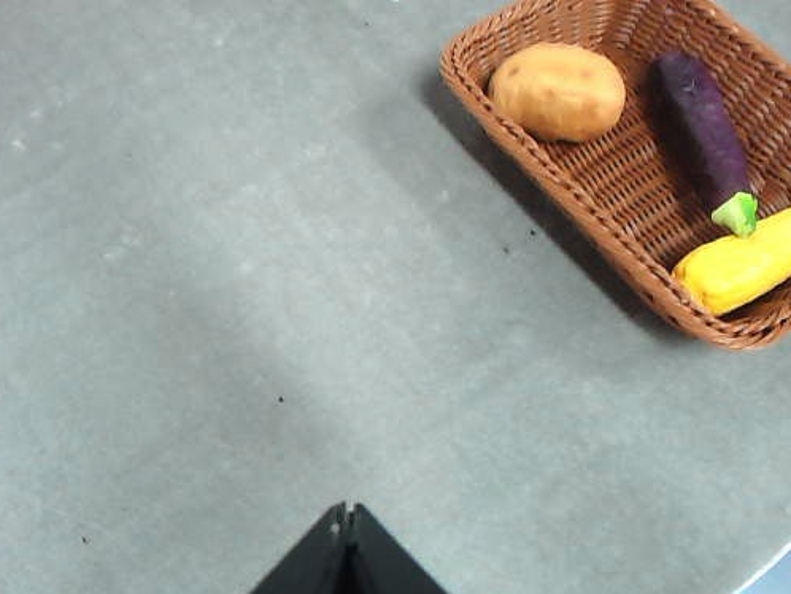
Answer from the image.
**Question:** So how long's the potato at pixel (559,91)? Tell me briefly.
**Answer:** Tip to tip, the potato at pixel (559,91) measures about 94 millimetres.

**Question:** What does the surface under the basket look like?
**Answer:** It is a grey, slightly mottled flat surface with a few dark specks.

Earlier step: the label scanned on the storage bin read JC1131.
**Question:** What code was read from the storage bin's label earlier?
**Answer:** The code read from the label was JC1131.

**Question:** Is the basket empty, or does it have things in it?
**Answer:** The basket has things in it.

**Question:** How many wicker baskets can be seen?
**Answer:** There is one wicker basket.

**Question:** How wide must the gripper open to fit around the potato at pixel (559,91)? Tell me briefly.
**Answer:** The true width of the potato at pixel (559,91) is 66 millimetres.

